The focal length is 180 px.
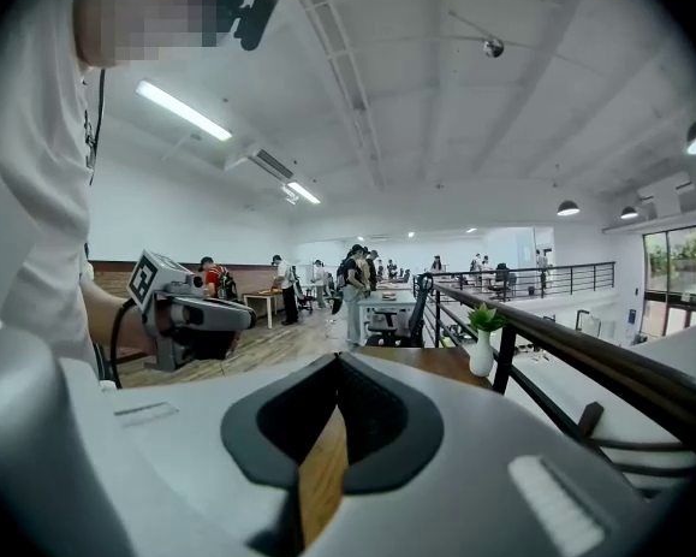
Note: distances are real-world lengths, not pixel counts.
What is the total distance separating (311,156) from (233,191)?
187.8cm

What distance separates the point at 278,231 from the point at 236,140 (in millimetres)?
2867

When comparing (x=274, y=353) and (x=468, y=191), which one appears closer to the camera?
(x=274, y=353)

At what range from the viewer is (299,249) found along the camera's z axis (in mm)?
5353

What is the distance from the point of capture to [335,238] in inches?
194.40

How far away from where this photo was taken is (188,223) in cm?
245.7

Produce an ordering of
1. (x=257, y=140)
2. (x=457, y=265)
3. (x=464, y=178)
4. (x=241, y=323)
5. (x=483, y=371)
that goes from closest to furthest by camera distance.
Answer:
(x=241, y=323) < (x=483, y=371) < (x=257, y=140) < (x=464, y=178) < (x=457, y=265)

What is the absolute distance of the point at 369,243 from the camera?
219.74 inches

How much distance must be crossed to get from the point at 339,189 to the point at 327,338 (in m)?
3.59

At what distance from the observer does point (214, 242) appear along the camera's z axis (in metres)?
3.03

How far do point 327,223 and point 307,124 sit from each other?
114.36 inches

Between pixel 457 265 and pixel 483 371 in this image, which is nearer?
pixel 483 371

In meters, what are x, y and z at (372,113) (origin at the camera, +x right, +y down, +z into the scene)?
(0.383, -2.465, 2.119)

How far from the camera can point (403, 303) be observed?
231.5 centimetres

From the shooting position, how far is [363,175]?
380.0 cm

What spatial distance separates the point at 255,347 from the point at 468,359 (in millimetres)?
2967

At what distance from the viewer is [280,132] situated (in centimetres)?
222.3

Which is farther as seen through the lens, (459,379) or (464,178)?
(464,178)

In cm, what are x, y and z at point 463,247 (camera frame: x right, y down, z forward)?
(362.5, -94.1, 512.2)

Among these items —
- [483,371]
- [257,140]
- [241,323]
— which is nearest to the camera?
[241,323]

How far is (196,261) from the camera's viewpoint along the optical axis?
2694 millimetres

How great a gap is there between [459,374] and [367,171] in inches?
149.95

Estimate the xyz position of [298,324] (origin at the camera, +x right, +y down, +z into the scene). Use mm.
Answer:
(-1107, 1041, 3977)
